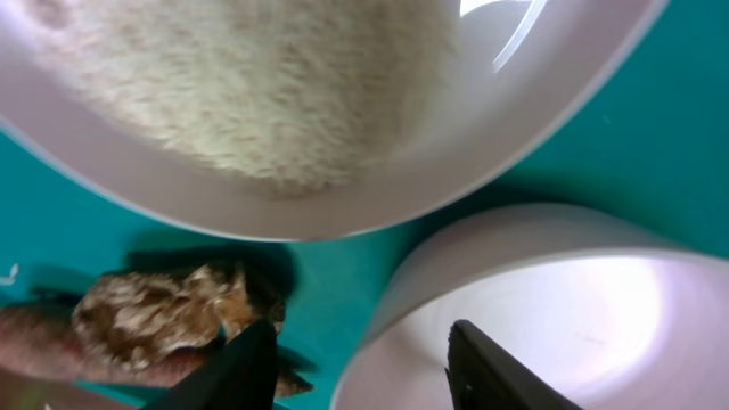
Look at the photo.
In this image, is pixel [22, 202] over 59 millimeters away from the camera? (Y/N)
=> Y.
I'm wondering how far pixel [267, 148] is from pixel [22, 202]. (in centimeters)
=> ~10.4 centimeters
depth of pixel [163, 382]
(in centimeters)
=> Around 14.1 centimeters.
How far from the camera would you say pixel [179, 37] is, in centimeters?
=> 10.1 centimeters.
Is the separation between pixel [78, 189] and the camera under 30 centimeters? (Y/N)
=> Y.
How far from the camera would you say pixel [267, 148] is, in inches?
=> 4.5 inches or so.
